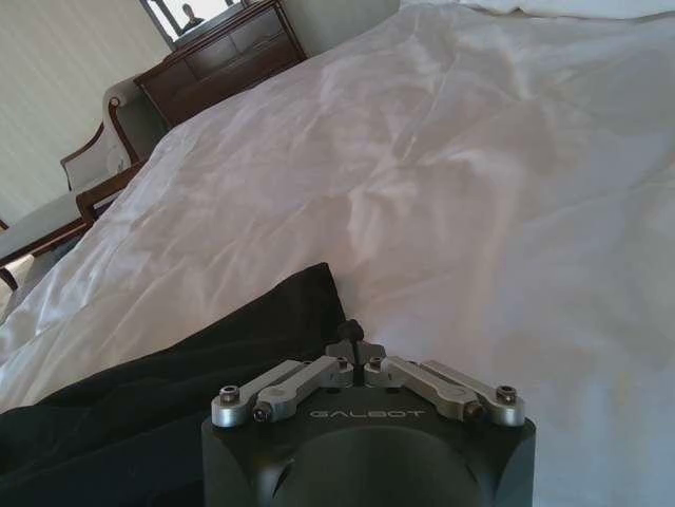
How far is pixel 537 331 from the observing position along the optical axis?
0.241m

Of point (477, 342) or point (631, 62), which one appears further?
point (631, 62)

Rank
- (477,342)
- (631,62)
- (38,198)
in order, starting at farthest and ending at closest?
(38,198) > (631,62) > (477,342)

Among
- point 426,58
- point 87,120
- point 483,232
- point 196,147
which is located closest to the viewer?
point 483,232

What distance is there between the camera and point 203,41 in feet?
9.210

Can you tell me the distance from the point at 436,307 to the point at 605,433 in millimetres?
124

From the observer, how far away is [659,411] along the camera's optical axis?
188 mm

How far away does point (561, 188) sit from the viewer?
31.4cm

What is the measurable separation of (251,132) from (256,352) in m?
0.740

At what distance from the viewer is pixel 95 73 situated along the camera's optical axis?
329.9 cm

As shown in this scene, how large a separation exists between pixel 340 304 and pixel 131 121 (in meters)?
3.157

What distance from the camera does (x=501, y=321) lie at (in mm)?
257

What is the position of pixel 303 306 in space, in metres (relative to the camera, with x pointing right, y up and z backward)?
(-0.025, -0.042, -0.348)

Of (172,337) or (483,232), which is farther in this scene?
(172,337)

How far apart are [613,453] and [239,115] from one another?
1.167 meters

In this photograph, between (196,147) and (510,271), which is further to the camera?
(196,147)

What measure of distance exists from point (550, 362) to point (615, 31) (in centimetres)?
49.0

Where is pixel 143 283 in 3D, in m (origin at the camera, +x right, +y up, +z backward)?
(-0.256, -0.036, -0.558)

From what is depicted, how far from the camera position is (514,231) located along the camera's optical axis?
12.03 inches

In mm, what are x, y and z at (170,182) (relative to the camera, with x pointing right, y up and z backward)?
(-358, 165, -909)

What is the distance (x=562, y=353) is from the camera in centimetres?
22.5

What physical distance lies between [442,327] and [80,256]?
2.610 ft

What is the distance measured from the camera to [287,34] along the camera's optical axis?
9.250 feet
